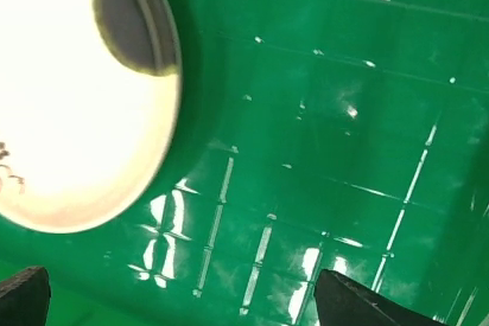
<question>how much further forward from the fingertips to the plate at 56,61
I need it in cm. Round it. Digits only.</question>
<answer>13</answer>
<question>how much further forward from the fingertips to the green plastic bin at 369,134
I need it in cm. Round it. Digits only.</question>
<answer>8</answer>
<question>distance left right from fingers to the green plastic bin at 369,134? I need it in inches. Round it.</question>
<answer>3 to the right</answer>
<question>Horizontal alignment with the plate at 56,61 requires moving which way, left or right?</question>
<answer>left</answer>
